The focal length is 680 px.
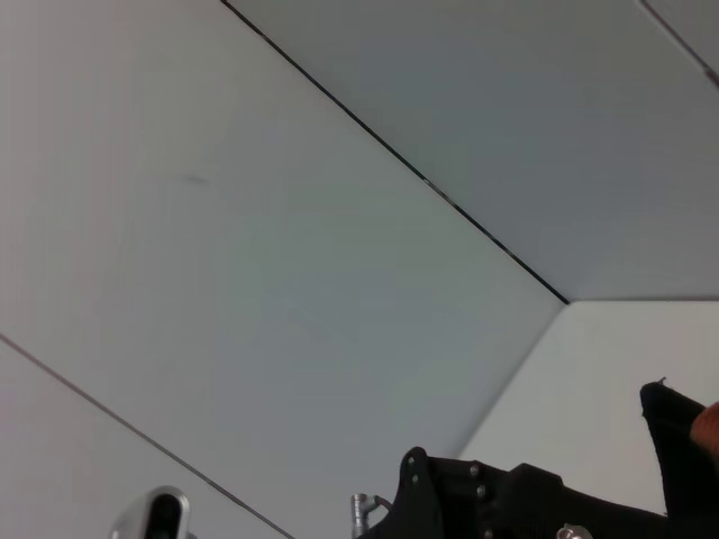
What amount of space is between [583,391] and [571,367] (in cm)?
5.1

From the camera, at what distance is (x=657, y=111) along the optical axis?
46.0 cm

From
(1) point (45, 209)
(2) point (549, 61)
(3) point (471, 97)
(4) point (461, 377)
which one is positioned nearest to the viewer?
(2) point (549, 61)

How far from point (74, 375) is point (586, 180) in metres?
0.527

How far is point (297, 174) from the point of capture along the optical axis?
2.484 feet

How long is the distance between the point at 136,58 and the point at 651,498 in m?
0.633

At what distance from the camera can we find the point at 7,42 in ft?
2.251

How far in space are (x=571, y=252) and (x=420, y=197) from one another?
18.4cm

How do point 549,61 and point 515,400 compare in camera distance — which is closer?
point 549,61

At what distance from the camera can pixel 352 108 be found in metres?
0.766

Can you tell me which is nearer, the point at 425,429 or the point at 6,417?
the point at 6,417

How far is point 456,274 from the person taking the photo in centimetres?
80.2

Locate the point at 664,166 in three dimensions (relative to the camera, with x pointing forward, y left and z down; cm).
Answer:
(50.2, -21.8, -7.6)

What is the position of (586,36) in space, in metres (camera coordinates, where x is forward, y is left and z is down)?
(0.448, -0.143, -0.153)

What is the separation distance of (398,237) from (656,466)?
0.371m

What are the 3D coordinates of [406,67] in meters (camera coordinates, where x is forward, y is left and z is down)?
(0.628, -0.036, -0.187)

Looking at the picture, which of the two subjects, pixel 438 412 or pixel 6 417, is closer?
pixel 6 417

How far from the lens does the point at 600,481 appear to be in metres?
0.564

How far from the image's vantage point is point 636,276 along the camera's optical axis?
66.2 centimetres

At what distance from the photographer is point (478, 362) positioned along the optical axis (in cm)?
80.4

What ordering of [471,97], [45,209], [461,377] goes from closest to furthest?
[471,97] → [45,209] → [461,377]

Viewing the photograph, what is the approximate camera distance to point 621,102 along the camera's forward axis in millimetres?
478

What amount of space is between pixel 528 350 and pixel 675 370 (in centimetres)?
24.6
